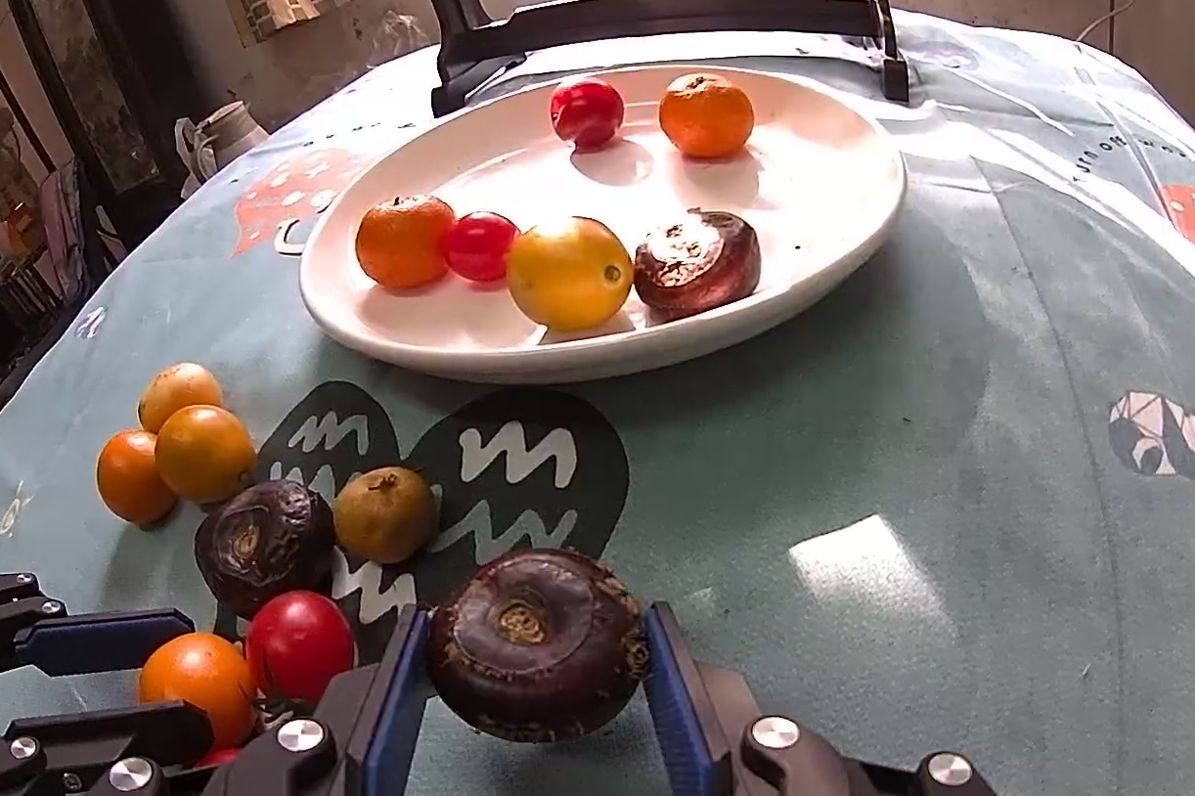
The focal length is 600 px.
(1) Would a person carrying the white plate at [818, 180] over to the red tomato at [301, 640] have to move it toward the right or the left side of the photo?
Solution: left
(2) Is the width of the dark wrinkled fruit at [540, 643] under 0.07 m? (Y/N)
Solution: Y
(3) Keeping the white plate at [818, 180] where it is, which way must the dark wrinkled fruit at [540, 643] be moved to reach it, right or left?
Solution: right
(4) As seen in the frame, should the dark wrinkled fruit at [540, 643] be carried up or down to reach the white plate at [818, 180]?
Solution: up
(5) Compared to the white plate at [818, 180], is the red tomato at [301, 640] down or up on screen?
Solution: down
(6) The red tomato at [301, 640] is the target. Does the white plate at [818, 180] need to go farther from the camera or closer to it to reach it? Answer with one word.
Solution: closer
